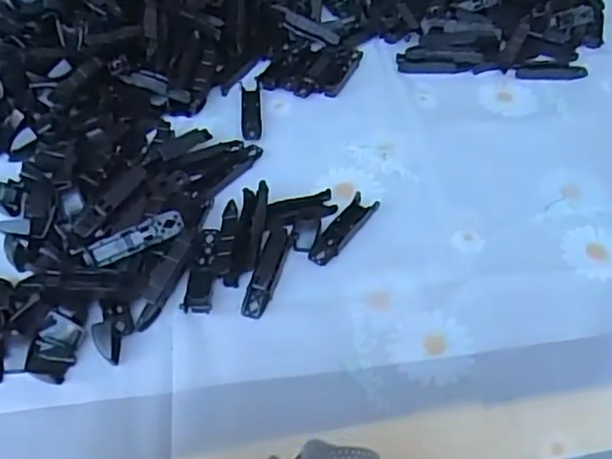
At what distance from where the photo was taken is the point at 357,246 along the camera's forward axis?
0.42 metres

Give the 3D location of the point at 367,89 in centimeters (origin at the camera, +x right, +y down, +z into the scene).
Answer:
(5.1, -11.5, 53.3)

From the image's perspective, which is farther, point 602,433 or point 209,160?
point 209,160

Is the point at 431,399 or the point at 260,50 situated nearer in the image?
the point at 431,399

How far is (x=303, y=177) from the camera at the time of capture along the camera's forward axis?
47.2 centimetres

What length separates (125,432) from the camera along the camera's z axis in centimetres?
34.9

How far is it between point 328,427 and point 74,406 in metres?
0.14

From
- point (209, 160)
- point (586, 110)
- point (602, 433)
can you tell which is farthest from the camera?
point (586, 110)

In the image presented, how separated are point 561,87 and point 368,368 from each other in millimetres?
322

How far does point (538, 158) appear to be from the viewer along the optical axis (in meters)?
0.49

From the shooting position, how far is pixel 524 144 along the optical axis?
498mm

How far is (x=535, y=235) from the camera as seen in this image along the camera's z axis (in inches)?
17.15

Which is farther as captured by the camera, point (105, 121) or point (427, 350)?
point (105, 121)

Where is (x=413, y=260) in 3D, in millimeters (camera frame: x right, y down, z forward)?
(70, 20, 417)

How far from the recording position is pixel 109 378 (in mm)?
369

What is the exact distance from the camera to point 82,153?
1.506 feet

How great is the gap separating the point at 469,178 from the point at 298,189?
0.12m

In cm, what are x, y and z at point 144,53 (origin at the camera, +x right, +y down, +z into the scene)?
(-12.5, -13.7, 51.4)

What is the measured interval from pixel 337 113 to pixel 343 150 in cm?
4.1

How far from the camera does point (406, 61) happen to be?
1.840ft

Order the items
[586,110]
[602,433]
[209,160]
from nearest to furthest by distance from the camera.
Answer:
[602,433] → [209,160] → [586,110]

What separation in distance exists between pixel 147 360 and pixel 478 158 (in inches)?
10.89

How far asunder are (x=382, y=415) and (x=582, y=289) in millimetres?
157
